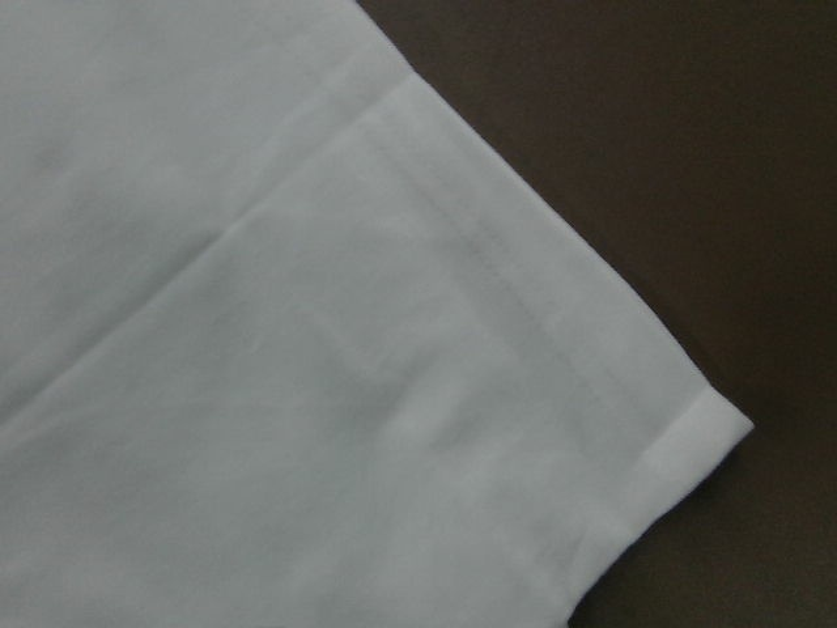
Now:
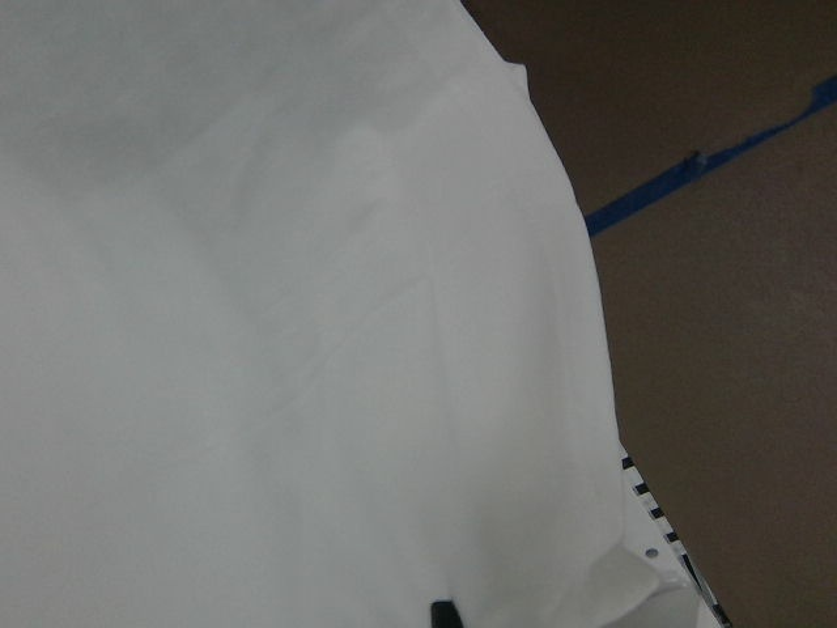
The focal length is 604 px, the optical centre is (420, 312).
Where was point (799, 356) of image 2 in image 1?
out of view
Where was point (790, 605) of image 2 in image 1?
out of view
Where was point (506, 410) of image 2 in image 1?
out of view
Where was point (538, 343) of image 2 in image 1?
out of view
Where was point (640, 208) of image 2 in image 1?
out of view
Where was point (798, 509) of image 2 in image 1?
out of view
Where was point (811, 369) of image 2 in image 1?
out of view
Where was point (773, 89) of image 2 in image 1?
out of view
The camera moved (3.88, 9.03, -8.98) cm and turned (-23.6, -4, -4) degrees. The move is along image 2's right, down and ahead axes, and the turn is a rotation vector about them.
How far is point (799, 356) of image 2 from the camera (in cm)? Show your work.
In image 1: out of view, so can't triangulate
Depth by eye ≈ 28.3 cm
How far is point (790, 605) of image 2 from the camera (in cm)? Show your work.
In image 1: out of view, so can't triangulate
Depth by eye ≈ 32.3 cm
